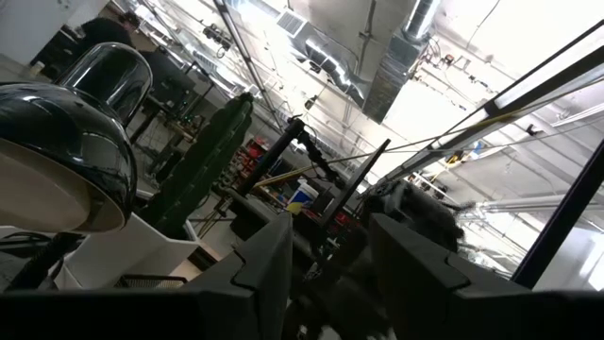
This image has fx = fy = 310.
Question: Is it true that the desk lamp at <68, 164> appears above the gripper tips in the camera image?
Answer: yes

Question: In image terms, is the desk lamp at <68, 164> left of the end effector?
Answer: yes

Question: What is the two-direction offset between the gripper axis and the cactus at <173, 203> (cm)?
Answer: 19.8 centimeters to the left, 13.3 centimeters down

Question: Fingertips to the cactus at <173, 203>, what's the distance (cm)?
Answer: 37.8 centimeters

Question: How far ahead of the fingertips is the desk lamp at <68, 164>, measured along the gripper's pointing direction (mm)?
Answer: 69 millimeters

